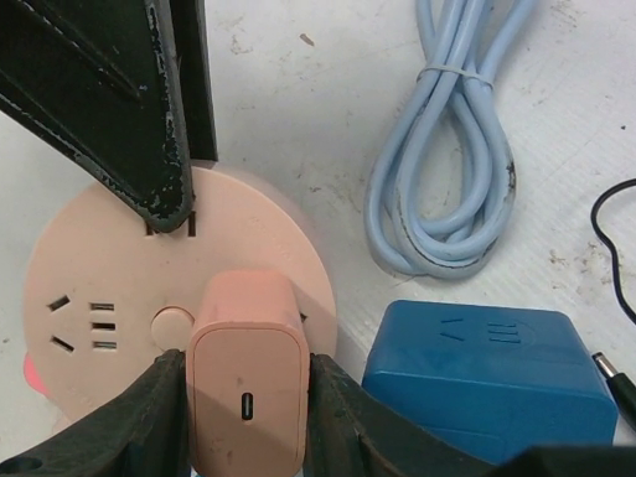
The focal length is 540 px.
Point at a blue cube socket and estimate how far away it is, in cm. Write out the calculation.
Pixel: (482, 371)
Edge pixels: (365, 375), (609, 393)
Span in the image = √((609 - 365)² + (393 - 375)²) = 245 px
True span ≈ 5.7 cm
Distance from the camera = focal length · true span / span in the image = 540 · 5.7 / 245 = 12.6 cm
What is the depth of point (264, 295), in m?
0.134
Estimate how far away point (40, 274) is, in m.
0.165
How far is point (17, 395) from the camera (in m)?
0.263
